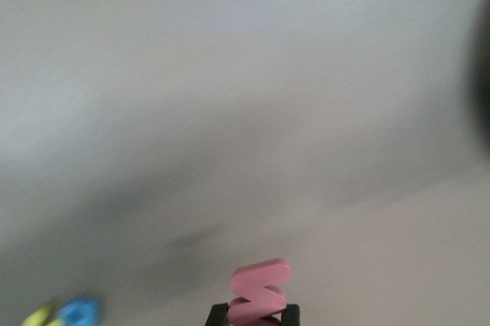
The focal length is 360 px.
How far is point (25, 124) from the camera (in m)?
0.228
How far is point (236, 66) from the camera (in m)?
0.223
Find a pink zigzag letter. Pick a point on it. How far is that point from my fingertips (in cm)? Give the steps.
Where the fingertips would meet: at (254, 321), depth: about 16.4 cm
Pink zigzag letter: at (263, 300), depth: about 15.5 cm
Forward = object depth - fingertip depth = 15.5 - 16.4 = -0.9 cm
Right of the fingertips: about 0.4 cm
Down from the fingertips: about -1.2 cm
Total distance = sqrt(forward^2 + right^2 + down^2) = sqrt((-0.9)^2 + 0.4^2 + (-1.2)^2) = 1.6 cm
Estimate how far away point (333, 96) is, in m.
0.233
